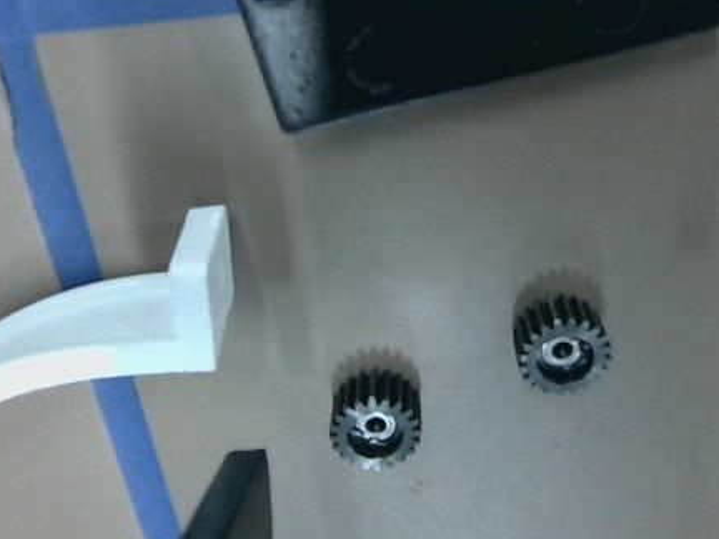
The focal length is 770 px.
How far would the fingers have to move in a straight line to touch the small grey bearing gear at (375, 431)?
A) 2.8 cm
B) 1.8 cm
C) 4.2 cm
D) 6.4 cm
C)
